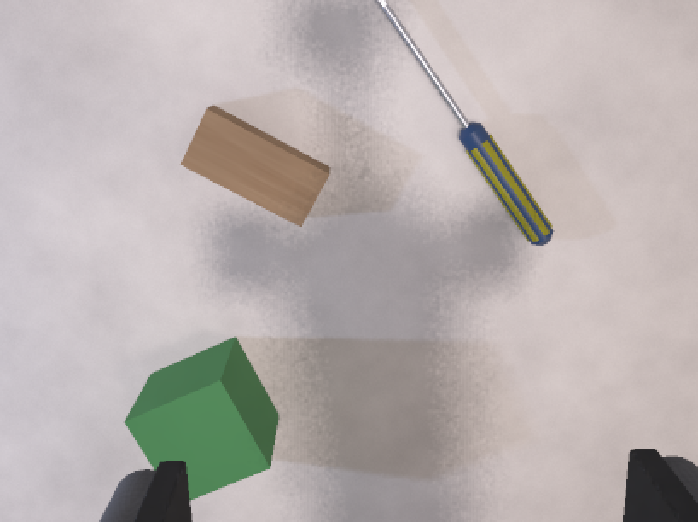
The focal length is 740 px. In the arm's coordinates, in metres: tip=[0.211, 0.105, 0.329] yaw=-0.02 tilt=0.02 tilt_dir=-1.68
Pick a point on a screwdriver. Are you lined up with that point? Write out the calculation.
Screwdriver: at (482, 149)
Where the gripper would land: (366, 209)
Error right in the image ≈ 0.055 m
Error up in the image ≈ 0.031 m
Image right, in the arm's axes = (cos(yaw), sin(yaw)) = (cos(-0.02), sin(-0.02)) = (1.000, -0.020)
Image up, in the arm's axes = (-sin(yaw), cos(yaw)) = (0.020, 1.000)
Move = error right × image right + error up × image up = 0.055 × (1.000, -0.020) + 0.031 × (0.020, 1.000) = (0.056, 0.030) m
Target = tip + move = (0.211, 0.105) + (0.056, 0.030) = (0.267, 0.135) m
Length of the move = √(0.056² + 0.030²) = 0.064 m
Lined up (within 0.02 m)? 0.064 ≥ 0.02, so no
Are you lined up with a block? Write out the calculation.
Block: at (255, 166)
Where the gripper would land: (366, 209)
Error right in the image ≈ -0.054 m
Error up in the image ≈ 0.028 m
Image right, in the arm's axes = (cos(yaw), sin(yaw)) = (cos(-0.02), sin(-0.02)) = (1.000, -0.020)
Image up, in the arm's axes = (-sin(yaw), cos(yaw)) = (0.020, 1.000)
Move = error right × image right + error up × image up = -0.054 × (1.000, -0.020) + 0.028 × (0.020, 1.000) = (-0.053, 0.029) m
Target = tip + move = (0.211, 0.105) + (-0.053, 0.029) = (0.158, 0.134) m
Length of the move = √((-0.053)² + 0.029²) = 0.060 m
Lined up (within 0.02 m)? 0.060 ≥ 0.02, so no
